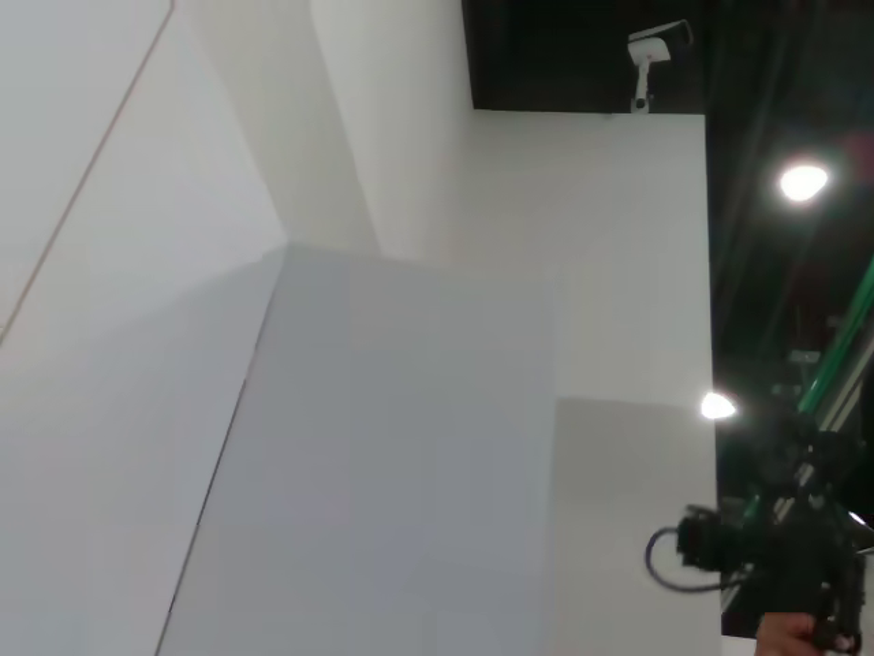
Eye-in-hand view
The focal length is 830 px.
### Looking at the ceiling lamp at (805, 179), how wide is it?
About 20.3cm, judging by the image.

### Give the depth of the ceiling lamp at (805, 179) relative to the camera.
Approximately 360.7cm.

